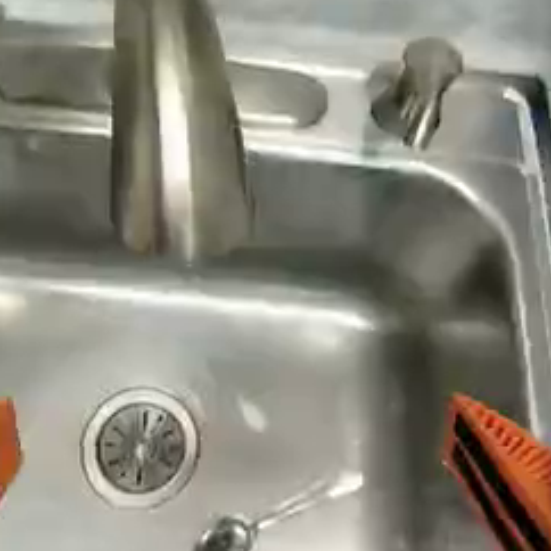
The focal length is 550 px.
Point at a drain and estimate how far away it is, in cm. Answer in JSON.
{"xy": [140, 445], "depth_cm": 53.5}
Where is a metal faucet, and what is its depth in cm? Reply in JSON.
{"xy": [178, 171], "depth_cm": 17.8}
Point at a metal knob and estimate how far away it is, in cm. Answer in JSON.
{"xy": [406, 105], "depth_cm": 40.8}
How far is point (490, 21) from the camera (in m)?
0.436
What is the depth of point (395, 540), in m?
0.472
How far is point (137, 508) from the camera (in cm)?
51.1
